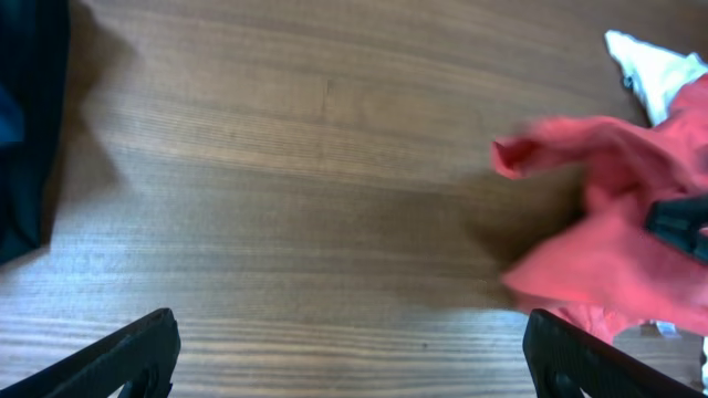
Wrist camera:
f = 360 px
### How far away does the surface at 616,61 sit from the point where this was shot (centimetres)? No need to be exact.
48 centimetres

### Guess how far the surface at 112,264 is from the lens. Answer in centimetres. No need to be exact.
25 centimetres

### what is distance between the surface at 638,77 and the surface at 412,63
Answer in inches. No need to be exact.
13 inches

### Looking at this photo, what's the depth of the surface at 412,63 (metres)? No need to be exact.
0.38 metres

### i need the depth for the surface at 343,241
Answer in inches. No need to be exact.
12 inches

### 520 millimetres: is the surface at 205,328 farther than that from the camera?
no

